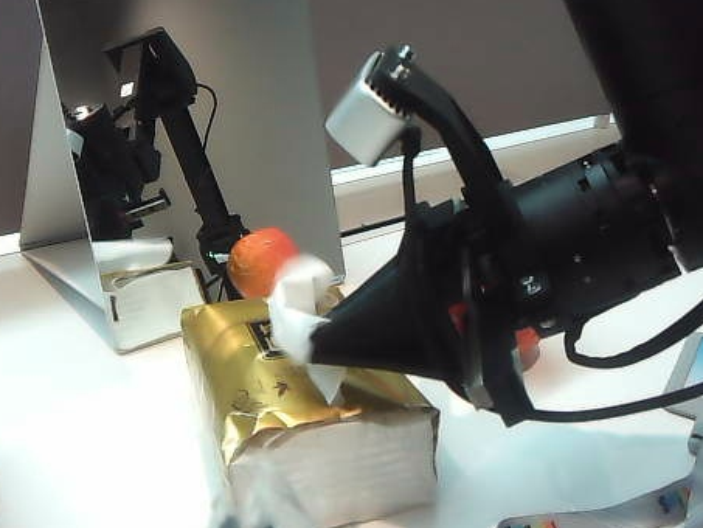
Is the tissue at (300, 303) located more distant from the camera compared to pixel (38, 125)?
no
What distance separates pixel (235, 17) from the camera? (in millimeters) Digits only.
494
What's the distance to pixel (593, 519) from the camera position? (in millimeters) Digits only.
336
